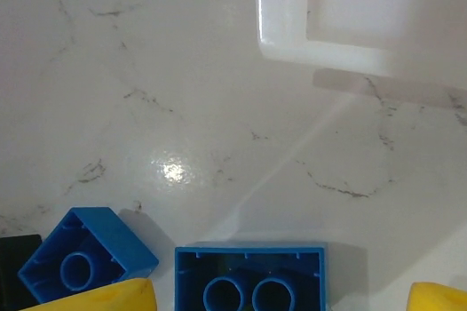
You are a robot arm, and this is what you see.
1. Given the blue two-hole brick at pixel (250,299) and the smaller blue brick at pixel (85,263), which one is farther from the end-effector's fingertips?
The smaller blue brick
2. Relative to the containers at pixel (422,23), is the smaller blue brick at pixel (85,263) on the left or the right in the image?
Left
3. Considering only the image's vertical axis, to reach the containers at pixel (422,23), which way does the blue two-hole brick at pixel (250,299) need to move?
Up
